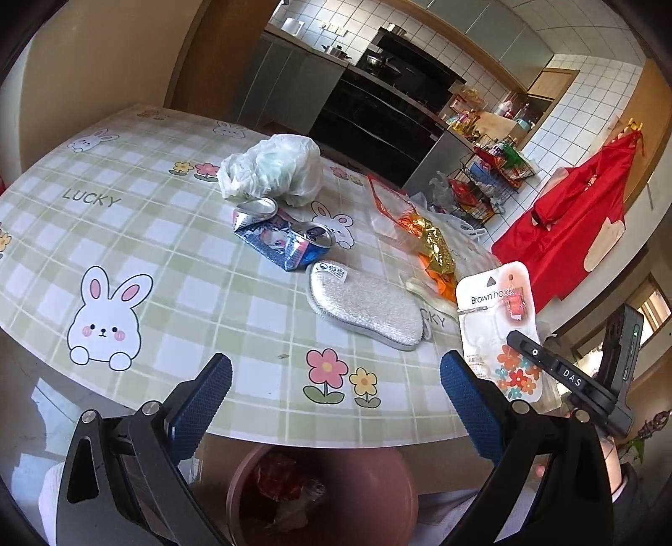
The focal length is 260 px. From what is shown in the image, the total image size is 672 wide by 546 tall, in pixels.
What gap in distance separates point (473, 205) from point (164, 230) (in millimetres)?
1740

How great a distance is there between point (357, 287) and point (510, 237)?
1.123 meters

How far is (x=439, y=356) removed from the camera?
311 mm

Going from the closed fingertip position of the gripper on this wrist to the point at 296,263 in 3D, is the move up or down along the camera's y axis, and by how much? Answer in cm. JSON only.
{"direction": "up", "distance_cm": 5.1}

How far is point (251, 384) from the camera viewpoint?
0.598 feet

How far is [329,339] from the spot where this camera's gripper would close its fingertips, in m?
0.120

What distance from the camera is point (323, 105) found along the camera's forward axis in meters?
1.714

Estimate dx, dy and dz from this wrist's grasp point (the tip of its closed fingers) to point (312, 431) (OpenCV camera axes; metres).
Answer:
(-0.017, 0.086, 0.049)

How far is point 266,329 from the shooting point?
222mm

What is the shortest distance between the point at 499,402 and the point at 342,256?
28.9 centimetres

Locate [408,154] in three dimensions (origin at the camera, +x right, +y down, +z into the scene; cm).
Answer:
(61.0, -103.1, 190.6)

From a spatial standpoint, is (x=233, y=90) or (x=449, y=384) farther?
(x=233, y=90)

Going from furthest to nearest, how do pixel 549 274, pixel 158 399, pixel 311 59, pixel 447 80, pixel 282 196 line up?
1. pixel 447 80
2. pixel 311 59
3. pixel 549 274
4. pixel 282 196
5. pixel 158 399

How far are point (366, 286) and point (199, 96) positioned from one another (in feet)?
2.638

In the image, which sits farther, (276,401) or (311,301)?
(311,301)

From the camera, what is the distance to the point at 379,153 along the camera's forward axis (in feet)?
6.395

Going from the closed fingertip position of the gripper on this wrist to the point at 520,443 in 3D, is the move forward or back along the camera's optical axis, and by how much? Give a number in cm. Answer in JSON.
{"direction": "back", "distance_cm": 8.2}

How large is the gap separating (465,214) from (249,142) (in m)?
1.531

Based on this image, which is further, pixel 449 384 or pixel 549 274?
pixel 549 274

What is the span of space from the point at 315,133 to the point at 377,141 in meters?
0.518

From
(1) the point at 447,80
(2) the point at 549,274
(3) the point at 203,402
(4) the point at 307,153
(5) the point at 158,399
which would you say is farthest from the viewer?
(1) the point at 447,80

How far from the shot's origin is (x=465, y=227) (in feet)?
4.610

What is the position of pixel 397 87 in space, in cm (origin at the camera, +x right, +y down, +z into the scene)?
(56.6, -171.8, 179.9)

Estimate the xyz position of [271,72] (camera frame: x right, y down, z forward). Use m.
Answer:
(-0.374, -1.222, 1.131)

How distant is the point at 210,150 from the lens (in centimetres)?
36.7

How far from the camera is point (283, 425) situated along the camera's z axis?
172 mm

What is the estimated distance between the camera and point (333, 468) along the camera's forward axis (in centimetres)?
38.4
